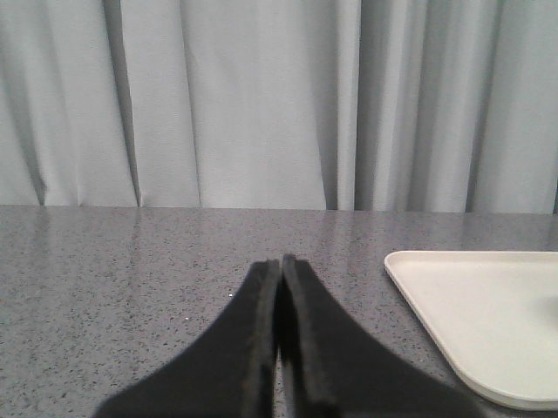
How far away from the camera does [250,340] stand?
73 mm

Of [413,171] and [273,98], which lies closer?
[273,98]

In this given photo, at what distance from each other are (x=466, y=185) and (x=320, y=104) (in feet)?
0.865

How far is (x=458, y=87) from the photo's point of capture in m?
0.618

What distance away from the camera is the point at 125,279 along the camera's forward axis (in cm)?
40.3

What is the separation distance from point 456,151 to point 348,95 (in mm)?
184

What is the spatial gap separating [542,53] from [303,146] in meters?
0.363

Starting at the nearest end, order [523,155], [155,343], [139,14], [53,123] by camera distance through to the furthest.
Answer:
[155,343], [139,14], [53,123], [523,155]

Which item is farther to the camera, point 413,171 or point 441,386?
point 413,171

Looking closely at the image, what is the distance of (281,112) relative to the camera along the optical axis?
0.616 metres

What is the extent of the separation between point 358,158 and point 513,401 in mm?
454

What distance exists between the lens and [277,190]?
644 mm

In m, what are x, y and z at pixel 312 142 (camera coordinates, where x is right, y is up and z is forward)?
(0.048, 0.070, 0.629)

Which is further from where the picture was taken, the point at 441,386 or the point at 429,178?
the point at 429,178

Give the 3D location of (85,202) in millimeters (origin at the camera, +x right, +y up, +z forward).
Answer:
(-285, -19, 633)

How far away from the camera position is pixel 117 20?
58.4cm

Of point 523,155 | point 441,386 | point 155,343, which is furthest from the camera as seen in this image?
point 523,155

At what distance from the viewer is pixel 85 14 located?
0.566m

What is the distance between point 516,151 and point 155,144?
53.6cm

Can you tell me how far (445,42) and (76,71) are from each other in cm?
52.0

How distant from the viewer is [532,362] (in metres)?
0.291

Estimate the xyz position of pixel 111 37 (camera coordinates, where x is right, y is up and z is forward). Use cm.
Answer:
(-23.1, 20.9, 59.2)

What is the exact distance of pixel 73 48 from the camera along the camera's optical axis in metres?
0.577
